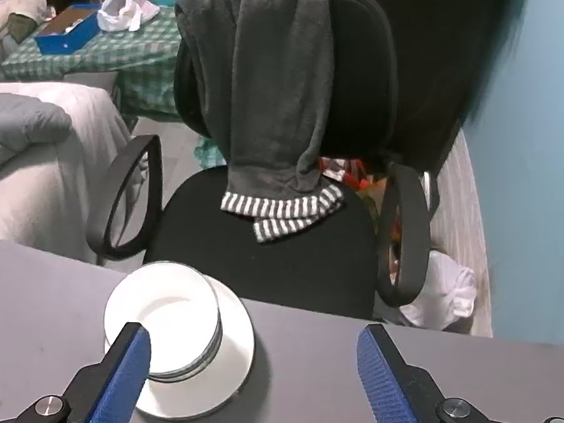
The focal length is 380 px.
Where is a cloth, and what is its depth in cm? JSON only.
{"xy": [255, 29], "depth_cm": 54.6}
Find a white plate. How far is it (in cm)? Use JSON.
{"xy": [193, 397], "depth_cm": 33.6}
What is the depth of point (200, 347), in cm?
29.6
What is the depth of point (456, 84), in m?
0.83
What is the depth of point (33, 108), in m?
0.82
